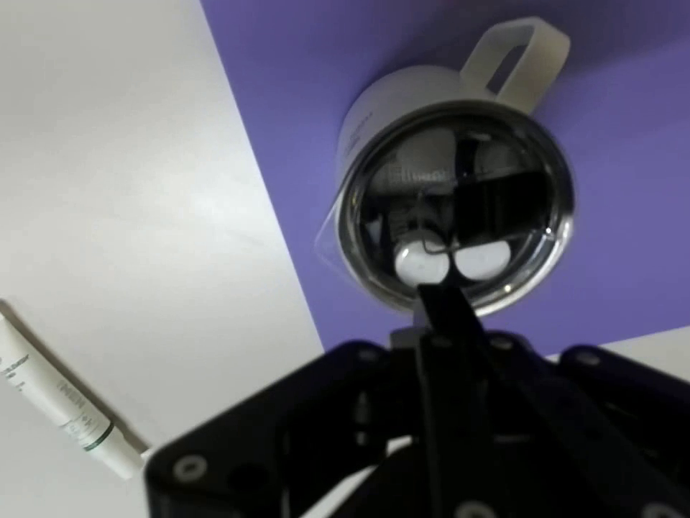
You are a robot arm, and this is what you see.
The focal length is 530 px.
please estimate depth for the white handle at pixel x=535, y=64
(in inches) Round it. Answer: 7 inches
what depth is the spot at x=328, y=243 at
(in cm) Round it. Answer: 21 centimeters
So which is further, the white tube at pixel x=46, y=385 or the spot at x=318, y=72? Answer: The white tube at pixel x=46, y=385
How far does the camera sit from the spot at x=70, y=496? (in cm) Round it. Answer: 40 centimeters
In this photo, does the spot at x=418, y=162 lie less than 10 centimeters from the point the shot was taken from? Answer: No
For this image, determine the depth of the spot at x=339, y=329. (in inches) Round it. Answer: 13 inches
